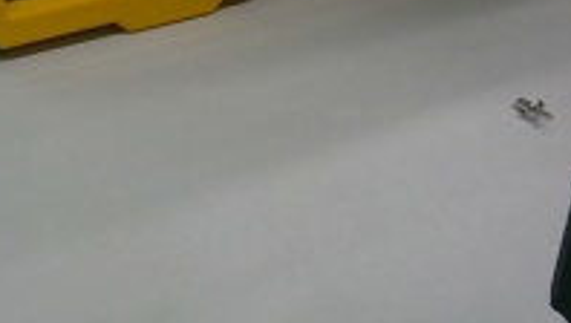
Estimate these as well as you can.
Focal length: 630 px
[request] If I'm looking through this camera, how far away is the surface at (136, 255) (centimetres)?
[reply] 21.5
[request] the camera and the surface at (237, 235) less than 40 cm apart? Write 1 for yes and 0 for no.
[reply] 1
[request] Depth comparison between the surface at (304, 33) and the surface at (136, 131): which is farther?
[reply] surface at (304, 33)
[request] Let me know the depth of the surface at (82, 237). (in centimetres)
[reply] 21.7
[request] Looking at this photo, what's the depth of the surface at (142, 246) (centimetres)?
[reply] 21.8
[request] What is the depth value of the surface at (356, 286) (centimetres)?
[reply] 21.8
